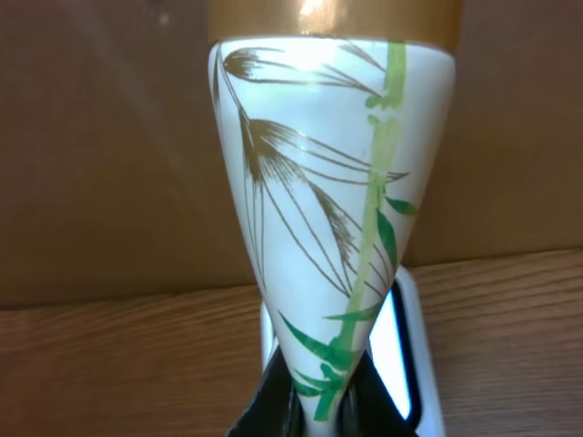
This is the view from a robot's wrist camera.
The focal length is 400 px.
How much distance separates the camera from the point at x=545, y=356, in centimeters? A rough figure will do.
=> Around 24 cm.
Work out how far the point at x=209, y=304 is from the camera's viewpoint. Answer in centimeters. A rough figure will do.
=> About 36 cm from the camera.
Estimate the camera's range to the point at x=153, y=226. Answer in centimeters. A rough figure will do.
=> The camera is 32 cm from the point at x=153, y=226.
What's the camera's distance to the point at x=47, y=301, in centimeters? A rough figure will do.
=> 43 cm from the camera.
